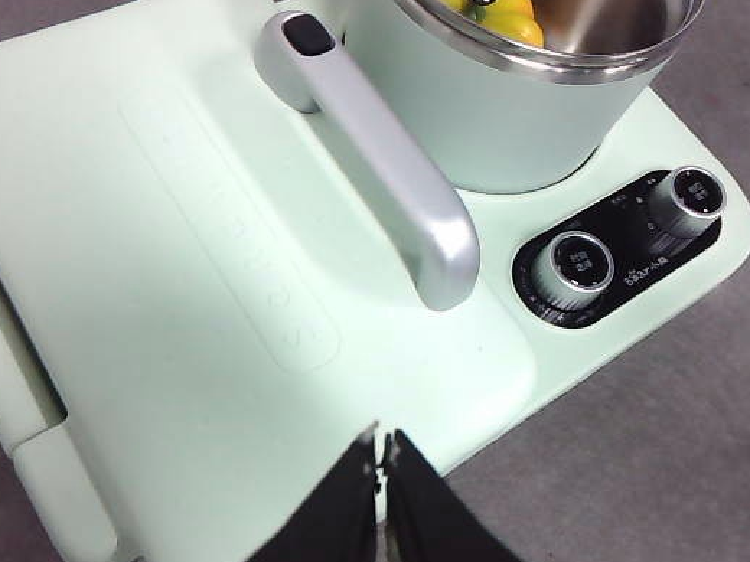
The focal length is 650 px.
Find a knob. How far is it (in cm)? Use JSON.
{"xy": [574, 270], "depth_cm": 30.5}
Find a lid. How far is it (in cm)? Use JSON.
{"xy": [574, 15], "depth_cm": 35.3}
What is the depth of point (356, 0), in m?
0.300
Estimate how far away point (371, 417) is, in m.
0.240
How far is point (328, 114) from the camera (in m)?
0.257
